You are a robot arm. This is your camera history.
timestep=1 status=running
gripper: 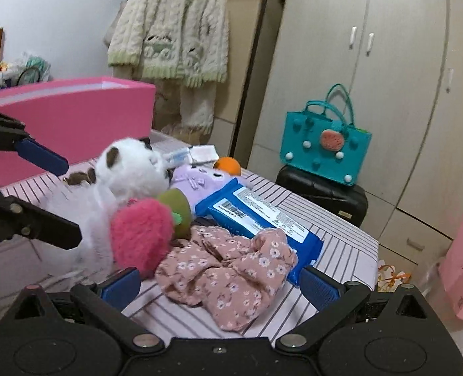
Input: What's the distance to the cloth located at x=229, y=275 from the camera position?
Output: approx. 0.157 m
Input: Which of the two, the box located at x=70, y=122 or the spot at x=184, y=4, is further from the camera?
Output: the spot at x=184, y=4
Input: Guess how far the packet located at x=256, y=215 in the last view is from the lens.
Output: approx. 0.253 m
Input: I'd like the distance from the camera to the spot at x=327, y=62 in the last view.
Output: approx. 0.863 m
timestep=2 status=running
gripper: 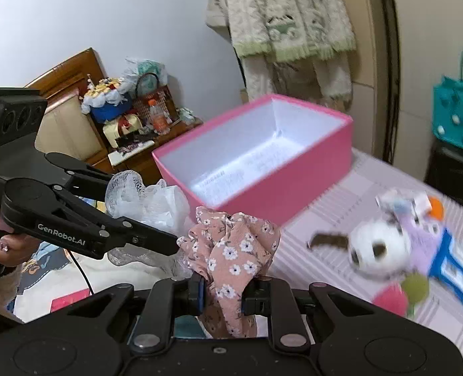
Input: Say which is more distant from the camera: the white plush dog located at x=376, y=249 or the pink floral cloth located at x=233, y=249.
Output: the white plush dog
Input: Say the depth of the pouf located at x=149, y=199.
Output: approx. 0.192 m
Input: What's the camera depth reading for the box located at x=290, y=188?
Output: approx. 0.342 m
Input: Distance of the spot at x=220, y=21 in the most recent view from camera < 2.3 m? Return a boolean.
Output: true
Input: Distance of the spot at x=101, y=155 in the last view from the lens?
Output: approx. 1.143 m
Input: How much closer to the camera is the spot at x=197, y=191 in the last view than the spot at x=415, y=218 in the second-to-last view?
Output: 0.366 m
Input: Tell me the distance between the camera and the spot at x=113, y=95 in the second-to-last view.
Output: approx. 0.327 m
